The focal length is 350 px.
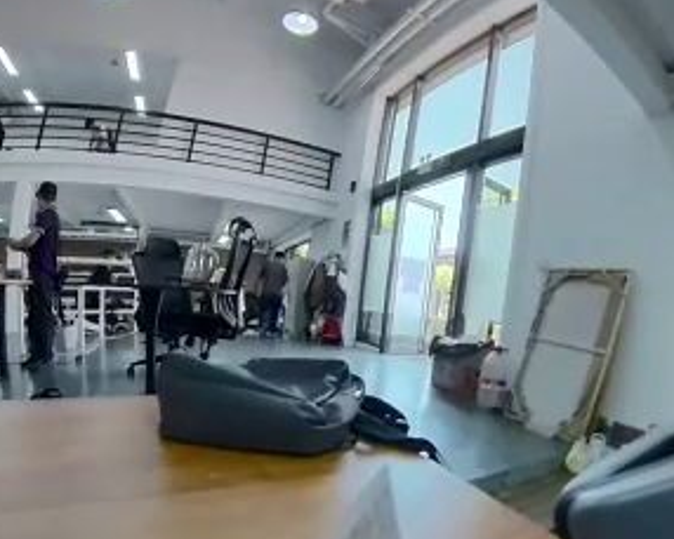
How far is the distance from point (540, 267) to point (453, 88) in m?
3.221

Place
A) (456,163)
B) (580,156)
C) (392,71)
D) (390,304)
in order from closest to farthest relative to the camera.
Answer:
(580,156) < (456,163) < (390,304) < (392,71)

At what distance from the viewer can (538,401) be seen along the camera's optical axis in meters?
2.074

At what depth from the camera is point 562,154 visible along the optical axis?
2558mm

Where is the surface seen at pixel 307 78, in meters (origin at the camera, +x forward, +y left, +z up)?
(6.412, 0.608, 3.303)

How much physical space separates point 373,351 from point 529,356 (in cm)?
278.2

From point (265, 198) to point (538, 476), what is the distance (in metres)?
5.816

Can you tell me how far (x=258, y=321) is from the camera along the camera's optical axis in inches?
248.63

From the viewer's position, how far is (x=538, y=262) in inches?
100.21

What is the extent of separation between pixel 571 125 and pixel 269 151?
4838 mm

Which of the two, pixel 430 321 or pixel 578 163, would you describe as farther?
pixel 430 321

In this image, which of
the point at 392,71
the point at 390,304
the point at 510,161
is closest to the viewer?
the point at 510,161

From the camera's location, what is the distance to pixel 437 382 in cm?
303.6

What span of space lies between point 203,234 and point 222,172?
1096mm

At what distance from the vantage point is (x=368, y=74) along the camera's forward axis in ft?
18.635

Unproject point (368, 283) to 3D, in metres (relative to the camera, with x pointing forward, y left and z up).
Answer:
(5.597, -0.478, -0.206)

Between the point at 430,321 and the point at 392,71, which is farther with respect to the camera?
the point at 392,71

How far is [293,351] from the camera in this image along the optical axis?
4649 millimetres

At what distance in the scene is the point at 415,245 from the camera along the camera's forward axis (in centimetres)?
494.2

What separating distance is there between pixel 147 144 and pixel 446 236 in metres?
4.654

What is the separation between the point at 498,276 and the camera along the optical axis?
10.785ft

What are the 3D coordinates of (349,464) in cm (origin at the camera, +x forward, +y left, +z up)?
(46.0, -0.7, -27.4)

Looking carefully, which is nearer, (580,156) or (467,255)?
(580,156)
